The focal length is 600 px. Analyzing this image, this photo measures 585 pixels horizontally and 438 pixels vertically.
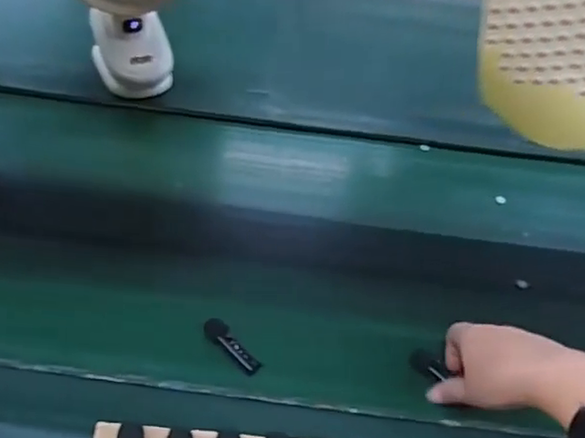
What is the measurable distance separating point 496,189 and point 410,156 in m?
0.111

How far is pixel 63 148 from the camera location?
82.3 cm

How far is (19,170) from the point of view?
79.6cm

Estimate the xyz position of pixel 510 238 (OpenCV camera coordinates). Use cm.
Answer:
(23.5, 2.7, 69.5)

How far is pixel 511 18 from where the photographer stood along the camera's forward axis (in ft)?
0.927

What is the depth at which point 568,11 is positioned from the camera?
27.7 cm

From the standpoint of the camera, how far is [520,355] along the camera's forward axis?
1.411ft

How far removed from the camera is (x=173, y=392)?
0.502 metres

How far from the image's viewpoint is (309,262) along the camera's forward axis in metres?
0.851

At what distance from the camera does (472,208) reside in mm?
737

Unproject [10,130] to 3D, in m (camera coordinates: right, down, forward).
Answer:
(-0.391, -0.120, 0.809)

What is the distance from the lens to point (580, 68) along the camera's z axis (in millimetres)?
293

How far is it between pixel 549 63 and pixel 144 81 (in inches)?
22.55

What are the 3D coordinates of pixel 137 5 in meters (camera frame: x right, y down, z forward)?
(-0.188, -0.248, 0.735)

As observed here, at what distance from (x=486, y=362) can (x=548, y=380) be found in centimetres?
5.6
